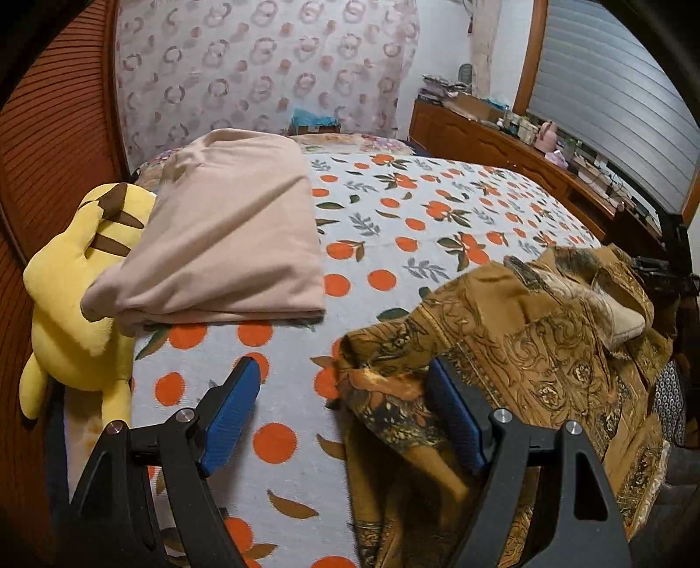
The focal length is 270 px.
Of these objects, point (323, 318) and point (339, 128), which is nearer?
point (323, 318)

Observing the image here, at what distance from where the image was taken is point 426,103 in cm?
173.5

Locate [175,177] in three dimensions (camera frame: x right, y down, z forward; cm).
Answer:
(-18.2, -12.7, 23.3)

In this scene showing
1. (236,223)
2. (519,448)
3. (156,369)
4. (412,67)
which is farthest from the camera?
(412,67)

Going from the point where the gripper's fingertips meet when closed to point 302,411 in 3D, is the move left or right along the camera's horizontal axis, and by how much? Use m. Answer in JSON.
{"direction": "left", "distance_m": 0.020}

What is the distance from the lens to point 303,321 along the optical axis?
164mm

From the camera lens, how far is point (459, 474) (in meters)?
0.070

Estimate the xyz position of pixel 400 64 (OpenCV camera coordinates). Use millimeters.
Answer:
(449, -1783, 1502)

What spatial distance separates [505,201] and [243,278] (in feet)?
1.273

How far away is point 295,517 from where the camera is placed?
89 millimetres

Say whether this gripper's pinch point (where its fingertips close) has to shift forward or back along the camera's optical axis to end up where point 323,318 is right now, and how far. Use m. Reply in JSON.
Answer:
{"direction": "forward", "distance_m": 0.038}

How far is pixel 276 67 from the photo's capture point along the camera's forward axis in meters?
1.324

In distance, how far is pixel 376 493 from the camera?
0.095m

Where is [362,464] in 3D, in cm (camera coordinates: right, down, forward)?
(0.9, 7.8, 10.6)

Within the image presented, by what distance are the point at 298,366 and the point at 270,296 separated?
4.5 cm

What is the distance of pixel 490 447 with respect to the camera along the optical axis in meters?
0.062

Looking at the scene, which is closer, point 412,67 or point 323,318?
point 323,318

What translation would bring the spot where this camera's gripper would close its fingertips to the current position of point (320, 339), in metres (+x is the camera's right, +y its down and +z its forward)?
(-0.013, -0.008, 0.027)

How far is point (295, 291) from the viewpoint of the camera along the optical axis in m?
0.162

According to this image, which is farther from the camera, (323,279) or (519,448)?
(323,279)

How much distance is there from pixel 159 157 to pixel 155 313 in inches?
49.05

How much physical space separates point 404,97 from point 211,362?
2.399 meters

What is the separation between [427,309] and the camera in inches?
5.63

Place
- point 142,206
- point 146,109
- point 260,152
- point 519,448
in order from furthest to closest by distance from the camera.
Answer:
point 146,109 → point 142,206 → point 260,152 → point 519,448

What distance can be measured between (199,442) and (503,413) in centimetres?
9.5

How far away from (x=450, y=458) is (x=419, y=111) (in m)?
2.451

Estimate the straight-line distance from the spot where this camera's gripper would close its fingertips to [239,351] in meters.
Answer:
0.060
